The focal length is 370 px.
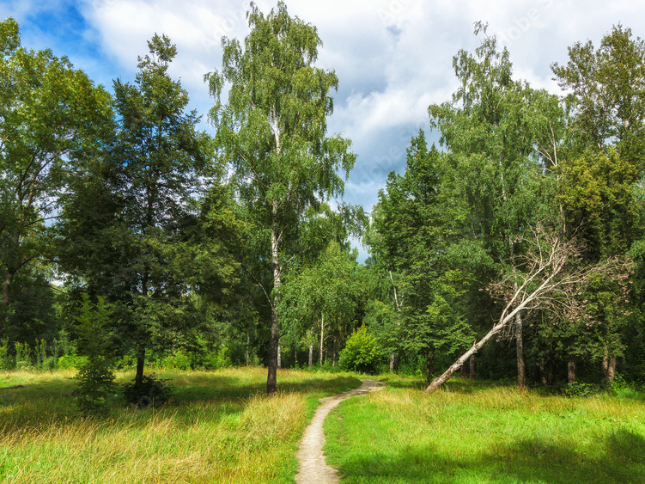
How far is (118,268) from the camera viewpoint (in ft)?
42.6

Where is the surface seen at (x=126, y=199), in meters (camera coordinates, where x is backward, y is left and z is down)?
(-14.30, 7.36, -1.62)

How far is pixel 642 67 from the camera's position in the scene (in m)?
21.3

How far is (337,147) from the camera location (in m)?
18.0

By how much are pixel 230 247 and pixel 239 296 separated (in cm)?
211

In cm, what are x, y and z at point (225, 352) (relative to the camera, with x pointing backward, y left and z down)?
(-3557, 914, 1051)

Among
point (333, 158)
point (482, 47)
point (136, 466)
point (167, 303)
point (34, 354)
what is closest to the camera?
point (136, 466)

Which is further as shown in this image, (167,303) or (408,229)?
(408,229)

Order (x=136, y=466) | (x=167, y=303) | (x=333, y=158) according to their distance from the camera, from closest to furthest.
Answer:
(x=136, y=466) < (x=167, y=303) < (x=333, y=158)

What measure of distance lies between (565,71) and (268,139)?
780 inches

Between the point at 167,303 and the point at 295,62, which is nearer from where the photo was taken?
the point at 167,303

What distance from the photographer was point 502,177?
807 inches

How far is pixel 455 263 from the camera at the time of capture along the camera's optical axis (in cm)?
2122

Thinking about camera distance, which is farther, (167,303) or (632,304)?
(632,304)

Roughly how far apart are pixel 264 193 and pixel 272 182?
841 millimetres

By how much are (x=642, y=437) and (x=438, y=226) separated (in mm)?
12881

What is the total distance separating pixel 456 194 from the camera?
21.7 metres

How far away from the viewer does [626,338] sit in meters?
20.2

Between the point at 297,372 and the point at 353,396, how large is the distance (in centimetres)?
1198

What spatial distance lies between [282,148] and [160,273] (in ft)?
26.8

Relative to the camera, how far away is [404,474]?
7.14 metres

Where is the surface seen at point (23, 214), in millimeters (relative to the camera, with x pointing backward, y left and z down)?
(-16187, 12567, -1163)

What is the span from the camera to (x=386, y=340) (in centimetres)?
2005
